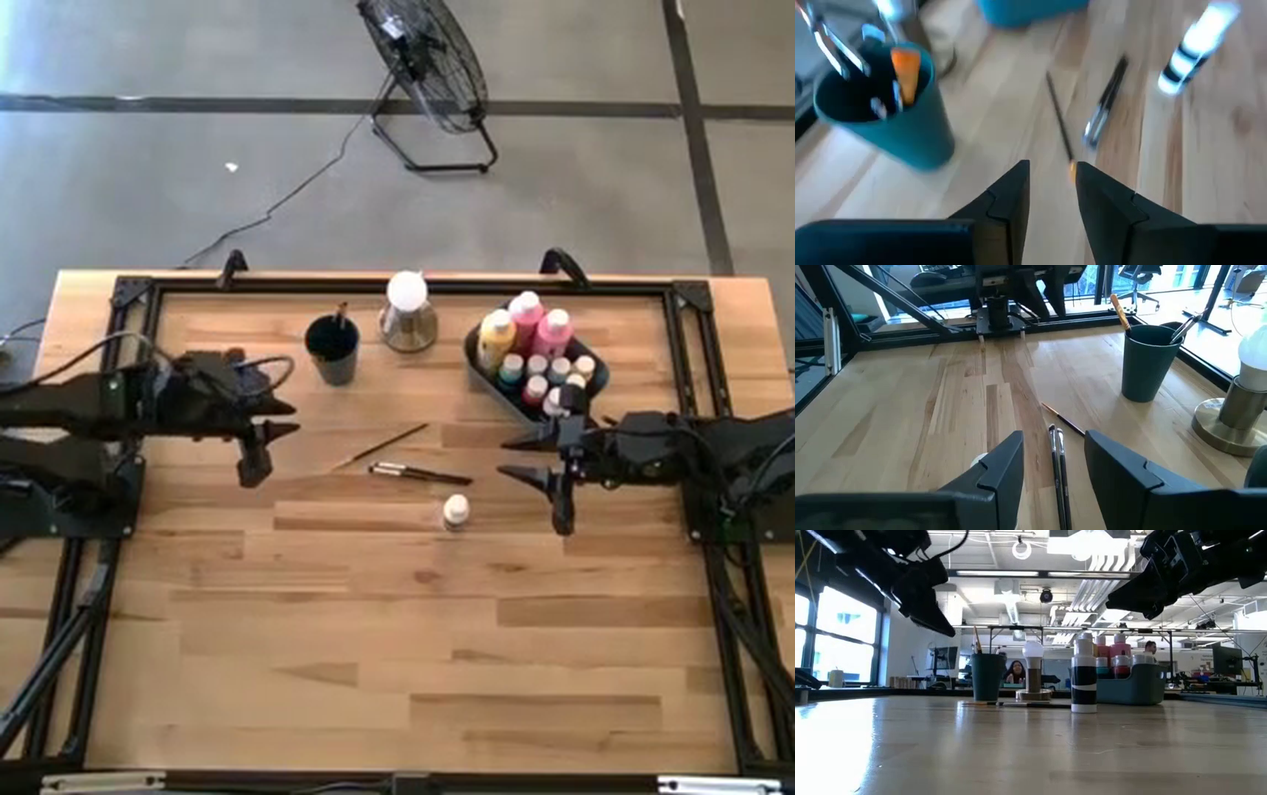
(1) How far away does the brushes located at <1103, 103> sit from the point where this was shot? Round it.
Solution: It's roughly 29cm from the lens.
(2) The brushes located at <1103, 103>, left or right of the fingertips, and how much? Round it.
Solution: It's 8cm right.
